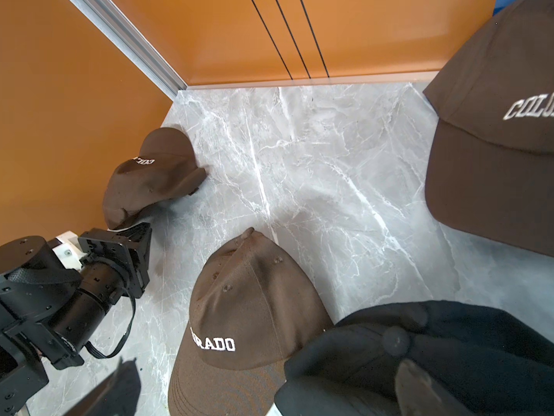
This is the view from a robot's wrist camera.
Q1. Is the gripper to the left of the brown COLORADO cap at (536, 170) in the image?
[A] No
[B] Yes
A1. [B] Yes

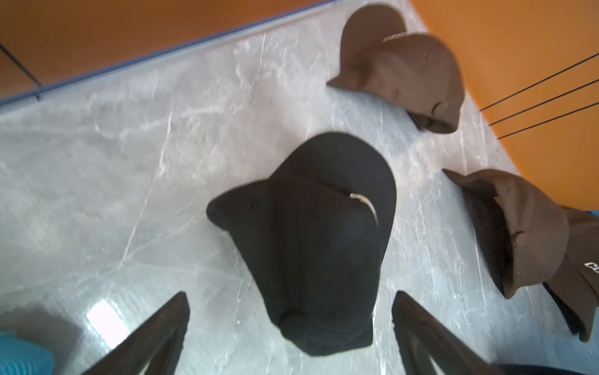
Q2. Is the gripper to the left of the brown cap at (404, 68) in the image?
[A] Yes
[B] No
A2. [A] Yes

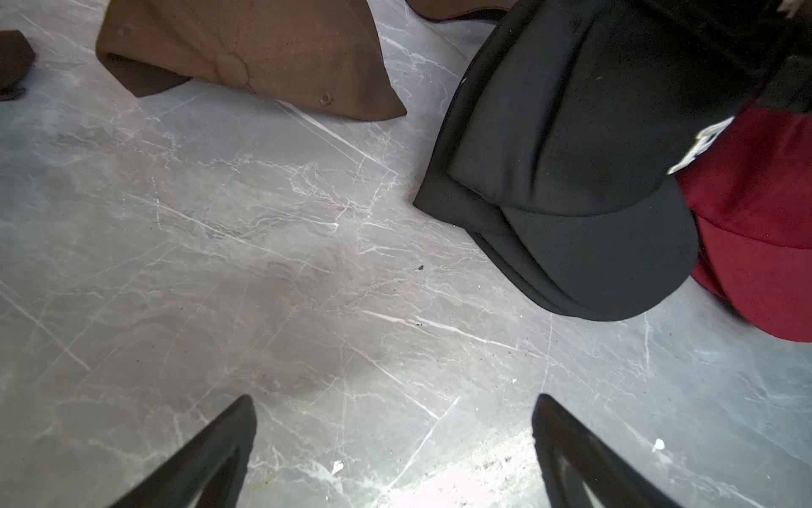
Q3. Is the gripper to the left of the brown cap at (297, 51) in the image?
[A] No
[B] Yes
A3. [A] No

